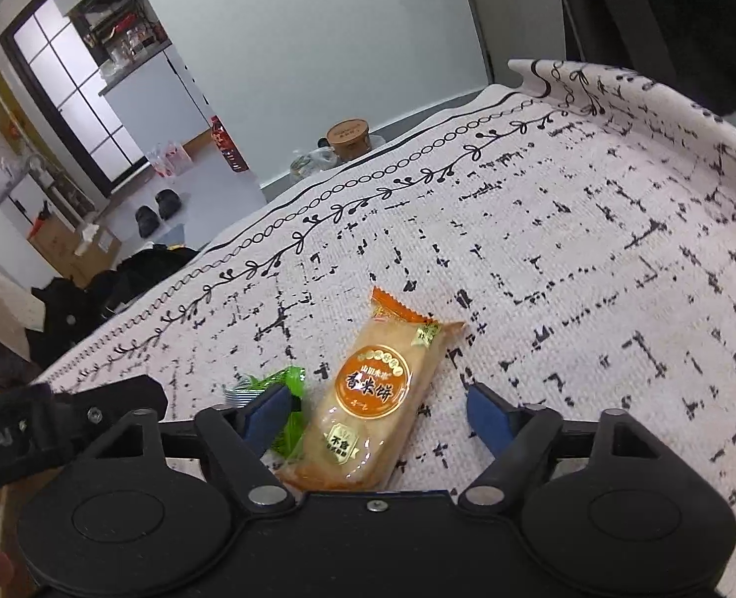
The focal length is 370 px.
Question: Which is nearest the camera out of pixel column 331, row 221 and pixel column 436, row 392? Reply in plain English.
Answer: Looking at pixel column 331, row 221 and pixel column 436, row 392, the camera sits closer to pixel column 436, row 392.

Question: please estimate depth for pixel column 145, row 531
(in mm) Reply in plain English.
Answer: From where the picture was taken, pixel column 145, row 531 is about 41mm away.

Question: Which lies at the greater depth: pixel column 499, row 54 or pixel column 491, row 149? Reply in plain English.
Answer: Depth comparison of pixel column 499, row 54 and pixel column 491, row 149: the farther is pixel column 499, row 54.

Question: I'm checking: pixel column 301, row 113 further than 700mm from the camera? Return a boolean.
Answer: true

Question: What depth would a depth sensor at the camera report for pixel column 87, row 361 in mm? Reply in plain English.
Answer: The image puts pixel column 87, row 361 at a depth of 299mm.

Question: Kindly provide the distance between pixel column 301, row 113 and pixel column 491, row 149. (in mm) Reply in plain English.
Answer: The vector from pixel column 301, row 113 to pixel column 491, row 149 has a length of 1039mm.

